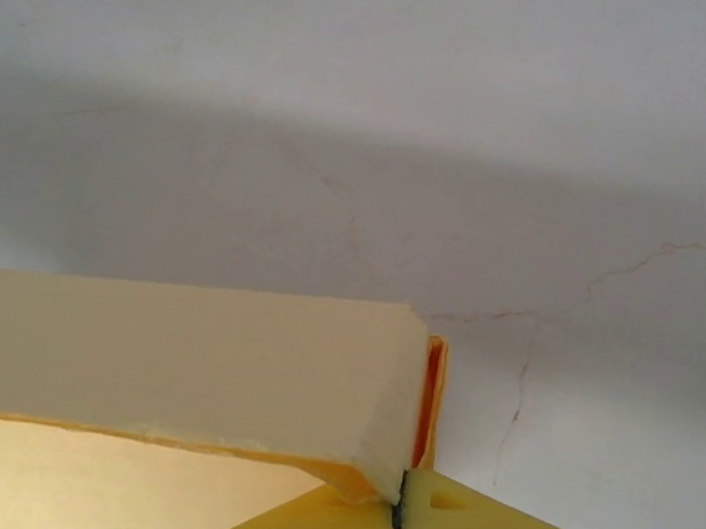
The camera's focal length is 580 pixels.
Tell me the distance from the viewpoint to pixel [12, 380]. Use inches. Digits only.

3.4

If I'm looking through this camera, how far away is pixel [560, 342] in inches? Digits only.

7.5

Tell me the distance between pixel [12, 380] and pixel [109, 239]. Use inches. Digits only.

6.1

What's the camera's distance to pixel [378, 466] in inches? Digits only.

3.0

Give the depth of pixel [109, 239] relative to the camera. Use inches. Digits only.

9.1

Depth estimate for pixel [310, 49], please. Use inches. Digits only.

8.9

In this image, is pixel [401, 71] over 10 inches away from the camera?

no

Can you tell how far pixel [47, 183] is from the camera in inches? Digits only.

9.5

